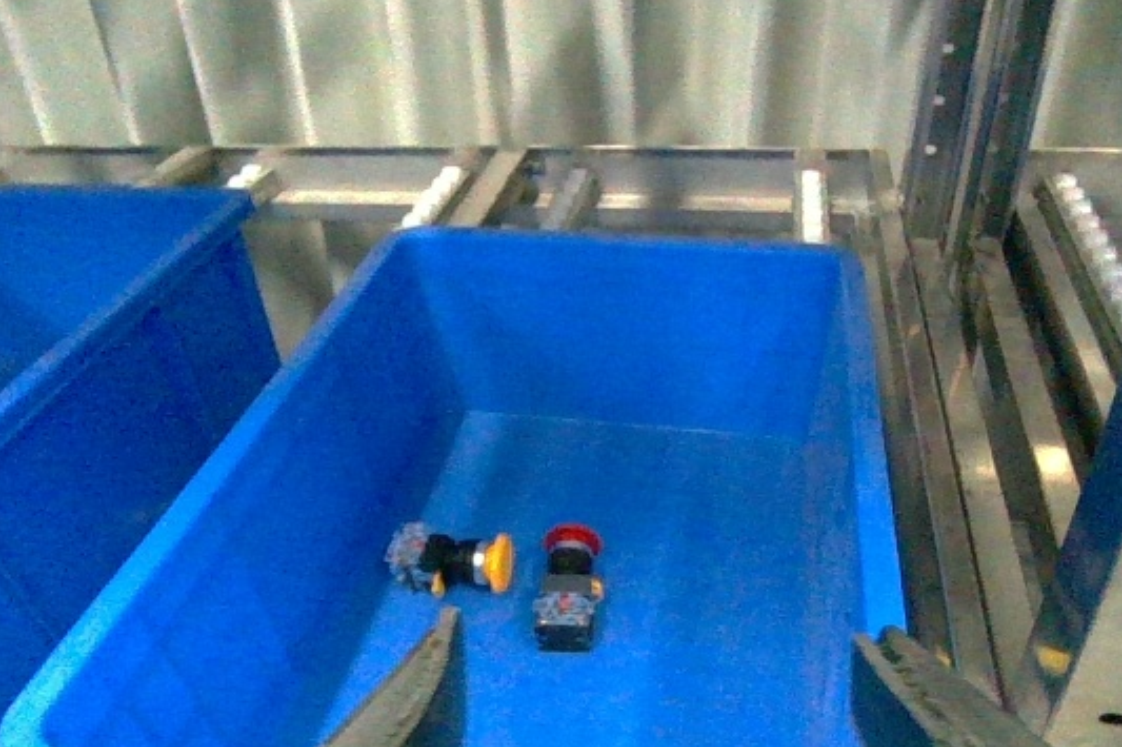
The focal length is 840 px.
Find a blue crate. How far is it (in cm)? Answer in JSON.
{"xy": [718, 466], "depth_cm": 67.8}
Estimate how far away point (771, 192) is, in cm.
106.4
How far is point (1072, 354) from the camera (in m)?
0.761
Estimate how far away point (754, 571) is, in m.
0.584
